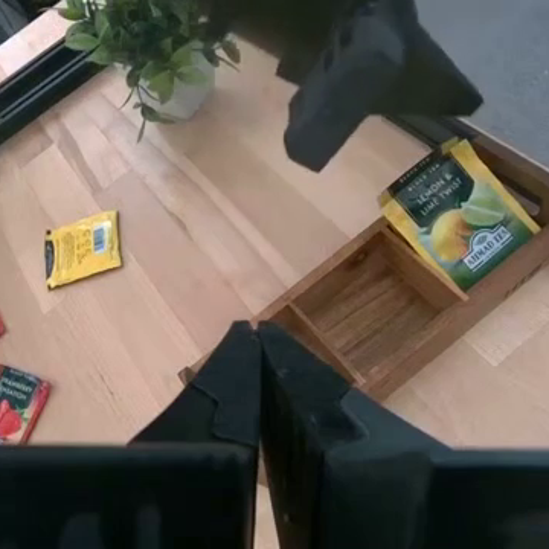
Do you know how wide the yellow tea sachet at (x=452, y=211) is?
67 millimetres or so.

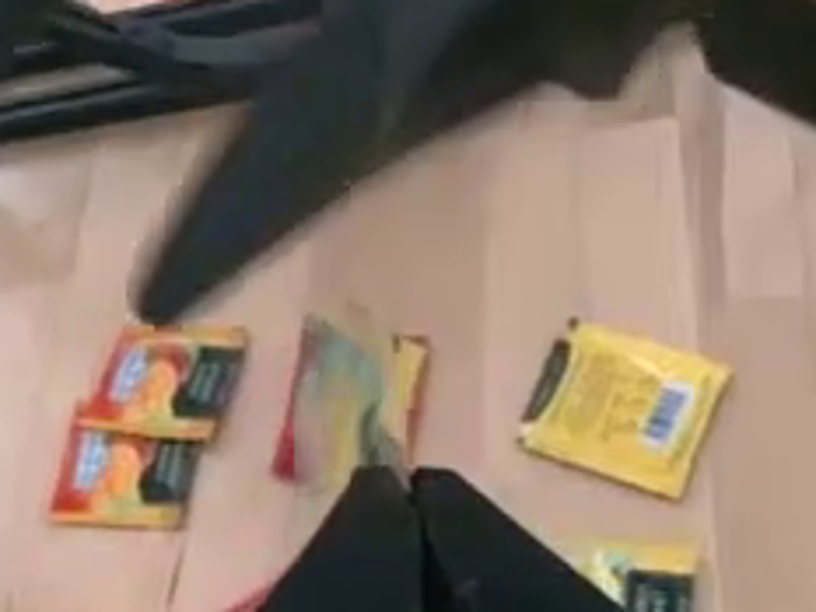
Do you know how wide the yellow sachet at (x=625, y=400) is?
73 millimetres or so.

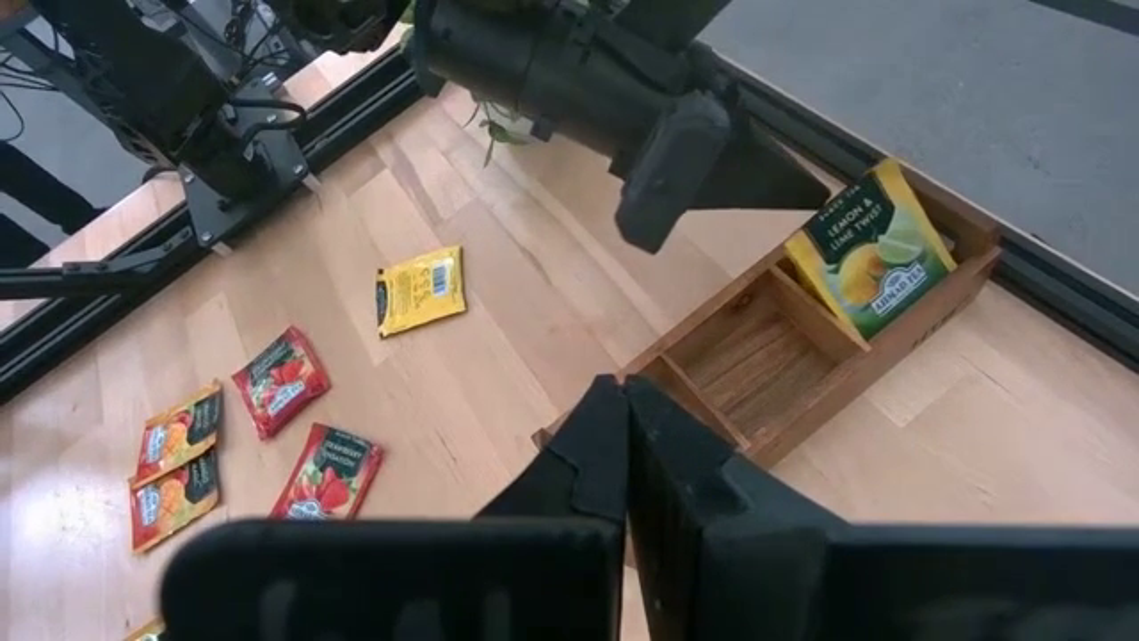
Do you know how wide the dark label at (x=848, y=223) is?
28 millimetres or so.

